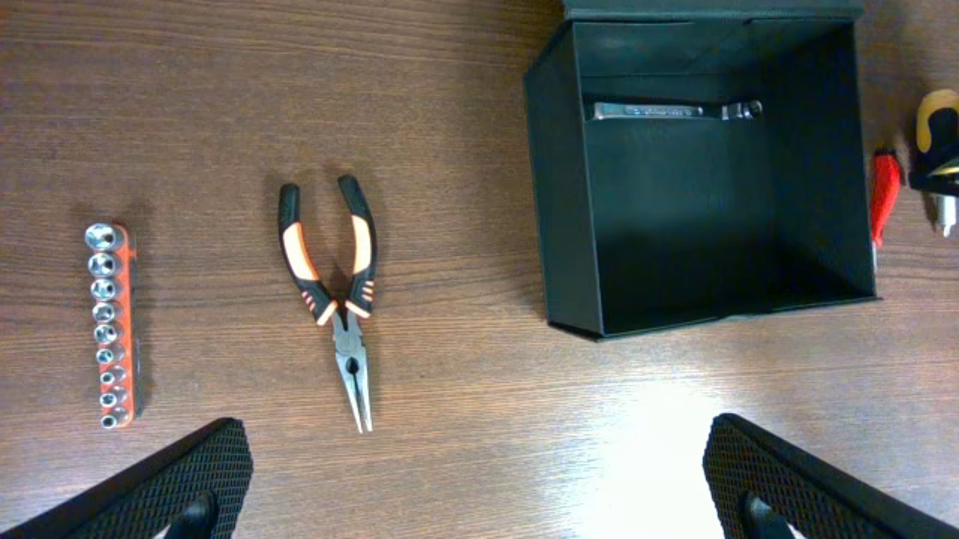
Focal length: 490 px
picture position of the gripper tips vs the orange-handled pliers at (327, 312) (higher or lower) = lower
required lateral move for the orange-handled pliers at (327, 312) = left
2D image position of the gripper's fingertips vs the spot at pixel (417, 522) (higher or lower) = higher
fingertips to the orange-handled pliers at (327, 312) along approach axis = 189 millimetres
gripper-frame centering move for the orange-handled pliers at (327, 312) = 95 millimetres left, 84 millimetres down
